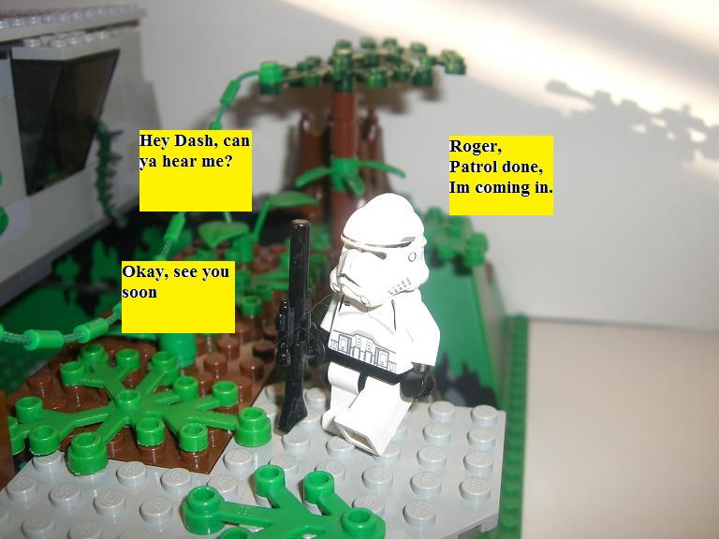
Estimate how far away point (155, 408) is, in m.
0.141
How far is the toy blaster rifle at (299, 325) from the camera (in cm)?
13.6
